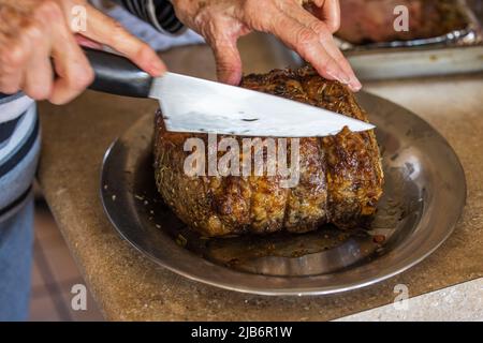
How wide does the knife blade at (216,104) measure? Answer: Approx. 4.1 centimeters
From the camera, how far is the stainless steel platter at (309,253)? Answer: Approx. 85.7 centimeters
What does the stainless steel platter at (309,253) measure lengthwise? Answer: Approx. 30.7 centimeters
